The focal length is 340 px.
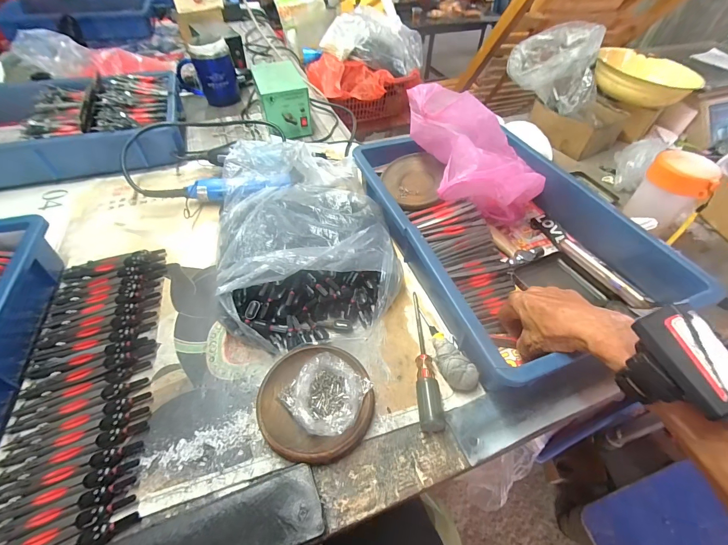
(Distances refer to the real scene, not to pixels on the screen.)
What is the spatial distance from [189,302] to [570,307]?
17.14 inches

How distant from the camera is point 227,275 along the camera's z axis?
14.92 inches

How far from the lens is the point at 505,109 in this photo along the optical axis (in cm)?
113.8

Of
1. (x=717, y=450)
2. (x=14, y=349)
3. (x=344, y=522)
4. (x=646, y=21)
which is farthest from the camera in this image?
(x=646, y=21)

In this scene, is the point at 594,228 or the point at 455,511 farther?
the point at 455,511

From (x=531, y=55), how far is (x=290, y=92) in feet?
1.581

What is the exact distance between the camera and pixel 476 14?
1.795 meters

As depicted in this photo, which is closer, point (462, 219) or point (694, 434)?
point (694, 434)

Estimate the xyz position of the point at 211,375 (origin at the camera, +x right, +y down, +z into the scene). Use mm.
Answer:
(-170, 115, 374)

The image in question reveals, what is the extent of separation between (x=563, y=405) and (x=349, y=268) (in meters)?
0.277

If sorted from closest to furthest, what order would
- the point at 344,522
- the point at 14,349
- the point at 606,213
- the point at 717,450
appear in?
the point at 717,450
the point at 344,522
the point at 14,349
the point at 606,213

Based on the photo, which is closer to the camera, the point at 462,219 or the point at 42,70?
the point at 462,219

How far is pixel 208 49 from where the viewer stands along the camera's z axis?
714 mm

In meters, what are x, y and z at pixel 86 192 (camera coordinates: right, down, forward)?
(-0.459, -0.132, 0.556)

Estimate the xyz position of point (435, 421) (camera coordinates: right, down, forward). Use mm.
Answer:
(70, 146, 327)

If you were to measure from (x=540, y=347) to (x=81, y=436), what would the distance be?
45.2 centimetres

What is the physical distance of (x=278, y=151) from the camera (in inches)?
22.32

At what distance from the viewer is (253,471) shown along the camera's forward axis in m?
0.311

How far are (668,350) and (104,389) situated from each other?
494 mm

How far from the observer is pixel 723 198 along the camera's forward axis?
0.531 meters

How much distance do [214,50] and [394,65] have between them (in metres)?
0.432

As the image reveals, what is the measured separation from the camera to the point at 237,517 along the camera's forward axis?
28.2 centimetres

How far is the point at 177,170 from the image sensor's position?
2.023ft
